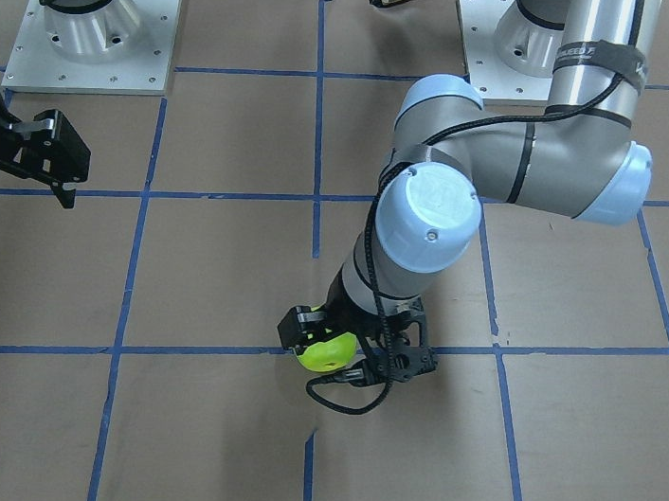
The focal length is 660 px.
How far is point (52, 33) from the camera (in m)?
1.056
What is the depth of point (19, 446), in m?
0.776
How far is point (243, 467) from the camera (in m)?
0.775
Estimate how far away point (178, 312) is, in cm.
87.1
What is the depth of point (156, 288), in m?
0.893
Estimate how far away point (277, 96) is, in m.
1.062
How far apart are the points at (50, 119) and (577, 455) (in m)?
0.678
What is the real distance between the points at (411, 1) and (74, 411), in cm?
85.9
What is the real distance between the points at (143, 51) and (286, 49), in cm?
23.4
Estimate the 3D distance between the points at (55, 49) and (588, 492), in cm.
101.8
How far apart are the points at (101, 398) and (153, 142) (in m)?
0.400
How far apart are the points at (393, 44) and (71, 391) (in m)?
0.742
